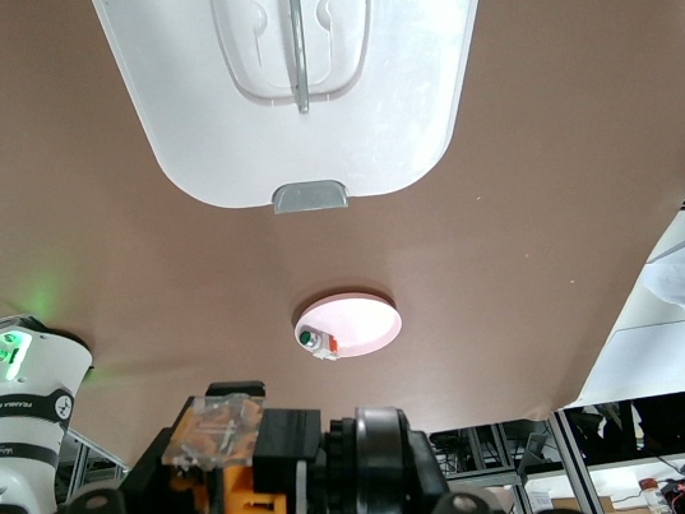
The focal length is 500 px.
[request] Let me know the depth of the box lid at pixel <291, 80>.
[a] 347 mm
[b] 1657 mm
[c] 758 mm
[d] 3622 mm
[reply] a
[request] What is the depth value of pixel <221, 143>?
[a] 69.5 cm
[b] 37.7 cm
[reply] b
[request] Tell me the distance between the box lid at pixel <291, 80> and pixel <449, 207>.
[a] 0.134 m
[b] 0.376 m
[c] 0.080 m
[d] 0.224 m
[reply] b
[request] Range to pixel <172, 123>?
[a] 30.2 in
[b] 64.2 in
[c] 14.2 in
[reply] c
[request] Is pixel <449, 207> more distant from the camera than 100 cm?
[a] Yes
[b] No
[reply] b
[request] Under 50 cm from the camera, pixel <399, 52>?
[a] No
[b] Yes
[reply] b
